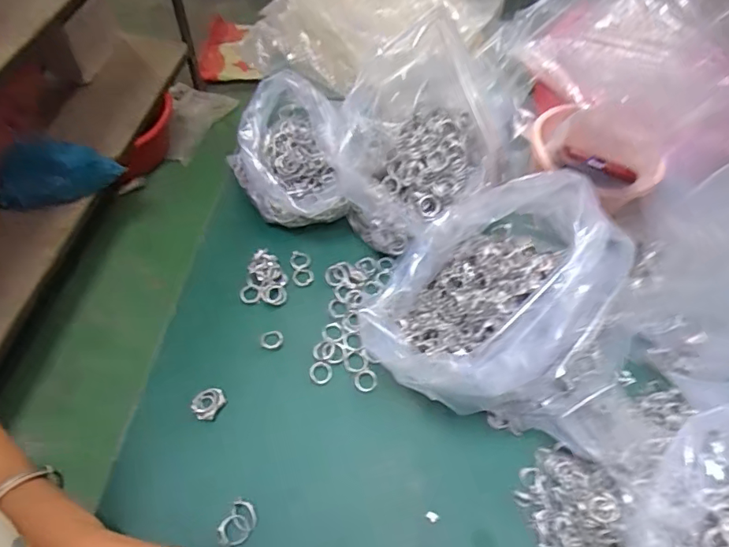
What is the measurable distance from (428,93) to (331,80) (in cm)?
13.2

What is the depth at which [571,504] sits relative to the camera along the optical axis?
1.325 feet

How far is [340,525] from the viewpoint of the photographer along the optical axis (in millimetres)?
394

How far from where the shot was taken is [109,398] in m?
1.294

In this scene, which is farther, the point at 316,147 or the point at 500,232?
the point at 316,147

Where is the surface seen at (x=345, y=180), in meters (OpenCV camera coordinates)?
(-0.020, -0.095, 0.507)

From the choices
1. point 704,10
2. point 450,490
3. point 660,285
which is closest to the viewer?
point 450,490

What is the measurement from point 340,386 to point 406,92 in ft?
1.104

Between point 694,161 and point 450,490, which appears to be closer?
point 450,490

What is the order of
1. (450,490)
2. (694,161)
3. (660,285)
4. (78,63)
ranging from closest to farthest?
(450,490), (660,285), (694,161), (78,63)

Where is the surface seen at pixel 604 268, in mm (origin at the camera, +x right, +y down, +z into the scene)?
(161, -3, 333)

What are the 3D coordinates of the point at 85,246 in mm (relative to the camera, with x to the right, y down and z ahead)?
(-668, -65, 1171)

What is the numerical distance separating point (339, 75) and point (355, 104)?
0.241 metres

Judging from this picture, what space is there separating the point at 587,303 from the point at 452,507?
0.206 metres

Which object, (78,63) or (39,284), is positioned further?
(78,63)

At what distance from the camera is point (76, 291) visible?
1212 mm

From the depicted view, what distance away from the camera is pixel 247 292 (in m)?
0.508

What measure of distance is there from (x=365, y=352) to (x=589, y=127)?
0.354 metres

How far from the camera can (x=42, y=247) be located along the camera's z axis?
1.152 m

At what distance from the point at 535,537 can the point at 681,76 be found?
539 mm

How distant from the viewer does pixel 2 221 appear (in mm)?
1152

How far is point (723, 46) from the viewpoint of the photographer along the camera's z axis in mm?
650

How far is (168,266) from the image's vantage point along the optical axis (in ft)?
5.347
